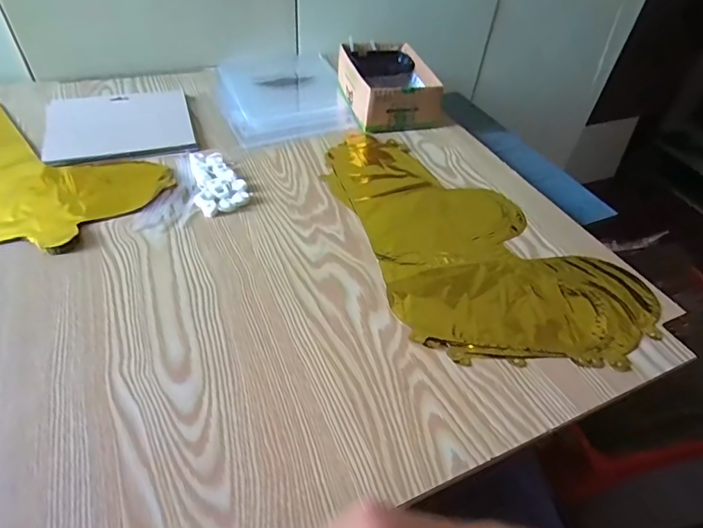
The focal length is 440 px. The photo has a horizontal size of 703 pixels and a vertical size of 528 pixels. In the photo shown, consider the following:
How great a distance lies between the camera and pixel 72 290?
44.6 centimetres

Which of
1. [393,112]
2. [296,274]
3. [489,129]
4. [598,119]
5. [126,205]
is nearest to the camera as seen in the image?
[296,274]

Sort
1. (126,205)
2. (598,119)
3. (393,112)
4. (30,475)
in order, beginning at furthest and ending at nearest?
(598,119) > (393,112) > (126,205) > (30,475)

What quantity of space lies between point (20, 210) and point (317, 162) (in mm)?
373

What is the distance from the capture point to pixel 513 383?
1.315 feet

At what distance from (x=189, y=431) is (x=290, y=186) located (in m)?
0.345

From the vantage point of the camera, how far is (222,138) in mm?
670

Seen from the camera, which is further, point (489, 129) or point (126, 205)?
point (489, 129)

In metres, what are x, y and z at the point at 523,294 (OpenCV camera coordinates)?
(0.184, 0.033, 0.472)

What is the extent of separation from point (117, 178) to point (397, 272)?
15.44 inches

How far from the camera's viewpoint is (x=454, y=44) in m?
1.108

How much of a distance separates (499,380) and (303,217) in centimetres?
29.6

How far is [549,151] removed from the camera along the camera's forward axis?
5.351 feet

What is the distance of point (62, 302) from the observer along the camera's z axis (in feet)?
1.426

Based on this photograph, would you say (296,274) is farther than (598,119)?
No

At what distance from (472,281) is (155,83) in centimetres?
66.2

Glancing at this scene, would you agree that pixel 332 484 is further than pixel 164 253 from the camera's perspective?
No

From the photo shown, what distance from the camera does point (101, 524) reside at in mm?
305

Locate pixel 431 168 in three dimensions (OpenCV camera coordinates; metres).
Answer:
(0.117, -0.141, 0.651)

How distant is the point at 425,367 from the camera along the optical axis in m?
0.407

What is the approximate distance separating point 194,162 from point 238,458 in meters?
0.416

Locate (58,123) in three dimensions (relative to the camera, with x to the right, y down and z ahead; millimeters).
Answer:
(-438, -210, 660)

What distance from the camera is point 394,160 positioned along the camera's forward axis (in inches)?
25.59
